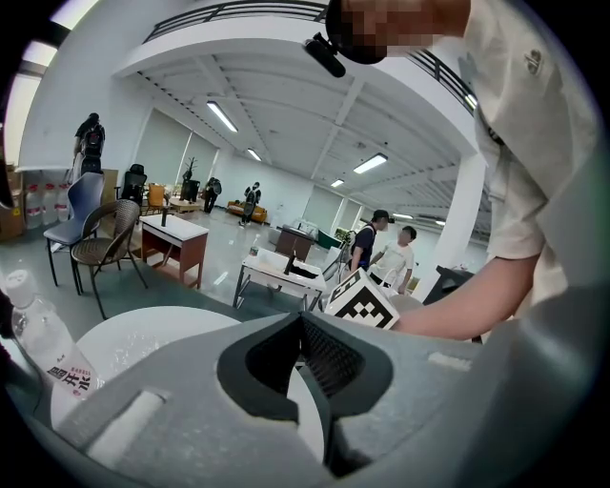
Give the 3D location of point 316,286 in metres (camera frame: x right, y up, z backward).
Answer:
(0.129, -0.364, -1.153)

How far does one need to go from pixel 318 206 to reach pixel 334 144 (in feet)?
6.54

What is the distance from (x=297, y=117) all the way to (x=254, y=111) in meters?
0.98

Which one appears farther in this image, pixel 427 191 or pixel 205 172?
pixel 205 172

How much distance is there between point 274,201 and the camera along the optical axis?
4539 millimetres

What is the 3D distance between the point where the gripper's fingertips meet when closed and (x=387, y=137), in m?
2.81

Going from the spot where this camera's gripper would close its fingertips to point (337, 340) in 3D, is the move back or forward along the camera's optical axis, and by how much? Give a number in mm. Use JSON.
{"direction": "back", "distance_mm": 44}

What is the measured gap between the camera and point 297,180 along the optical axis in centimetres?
437.2

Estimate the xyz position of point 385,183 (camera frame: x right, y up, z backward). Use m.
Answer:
(2.300, 1.611, -3.449)

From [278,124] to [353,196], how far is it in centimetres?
300.5

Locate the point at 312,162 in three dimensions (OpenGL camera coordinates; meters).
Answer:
(0.338, 2.471, -4.111)

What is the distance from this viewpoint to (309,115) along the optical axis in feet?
6.34

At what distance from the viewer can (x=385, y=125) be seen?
5.172 feet

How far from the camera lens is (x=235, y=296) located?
115.3 cm

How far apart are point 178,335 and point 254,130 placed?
14.266ft

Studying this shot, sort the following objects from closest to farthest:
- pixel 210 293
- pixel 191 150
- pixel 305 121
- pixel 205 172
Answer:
pixel 210 293
pixel 305 121
pixel 191 150
pixel 205 172

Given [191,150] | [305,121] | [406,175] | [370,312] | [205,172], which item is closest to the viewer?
[370,312]

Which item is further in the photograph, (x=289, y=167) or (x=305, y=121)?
(x=289, y=167)

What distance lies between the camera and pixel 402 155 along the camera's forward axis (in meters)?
2.07

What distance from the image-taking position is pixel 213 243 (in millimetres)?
2771

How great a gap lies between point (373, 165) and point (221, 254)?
3.31m

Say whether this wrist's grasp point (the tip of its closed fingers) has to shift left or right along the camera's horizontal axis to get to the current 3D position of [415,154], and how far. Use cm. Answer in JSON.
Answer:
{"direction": "right", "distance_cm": 194.1}

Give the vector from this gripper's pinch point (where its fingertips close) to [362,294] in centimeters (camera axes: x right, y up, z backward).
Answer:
(6.1, -0.6, -3.9)

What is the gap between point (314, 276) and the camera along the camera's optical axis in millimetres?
1271

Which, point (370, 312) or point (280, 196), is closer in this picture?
point (370, 312)

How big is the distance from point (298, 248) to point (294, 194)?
1.99 metres

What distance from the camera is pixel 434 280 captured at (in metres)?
0.97
